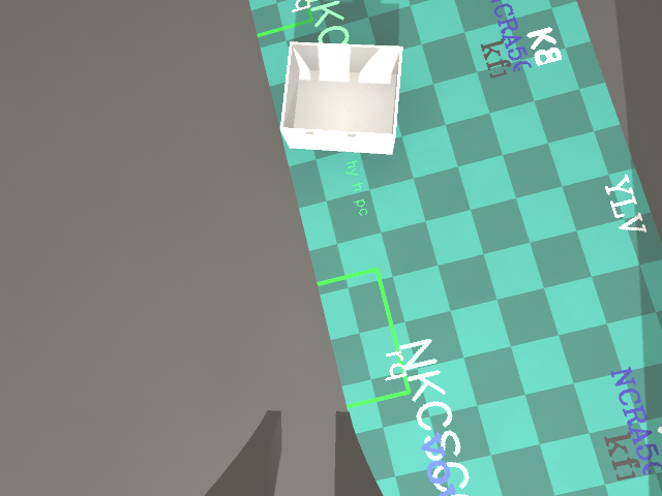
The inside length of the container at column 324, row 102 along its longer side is 0.066m.
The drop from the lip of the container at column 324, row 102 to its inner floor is 0.030m.
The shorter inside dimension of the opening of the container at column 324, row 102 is 0.053m.
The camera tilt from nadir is 8 deg.
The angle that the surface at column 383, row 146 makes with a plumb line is 0 deg.
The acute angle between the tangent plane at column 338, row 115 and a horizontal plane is 0 deg.
